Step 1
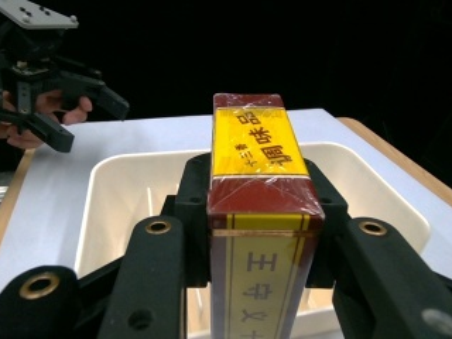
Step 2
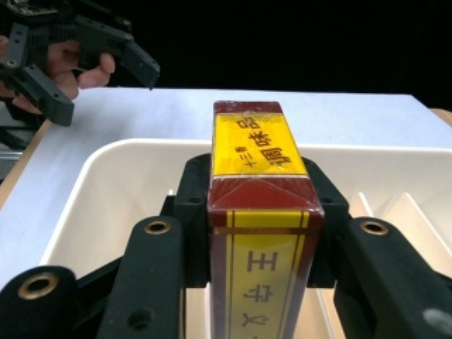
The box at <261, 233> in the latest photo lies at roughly 74 mm from the camera.
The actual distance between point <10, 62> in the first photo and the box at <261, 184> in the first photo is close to 305 mm.
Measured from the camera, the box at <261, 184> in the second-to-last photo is 78 mm away.
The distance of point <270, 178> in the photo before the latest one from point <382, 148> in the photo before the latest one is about 507 mm.
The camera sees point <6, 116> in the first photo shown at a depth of 261 mm.
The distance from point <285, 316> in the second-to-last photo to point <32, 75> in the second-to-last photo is 308 mm.
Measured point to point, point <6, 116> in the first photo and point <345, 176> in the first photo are 312 mm apart.
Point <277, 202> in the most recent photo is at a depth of 73 mm.
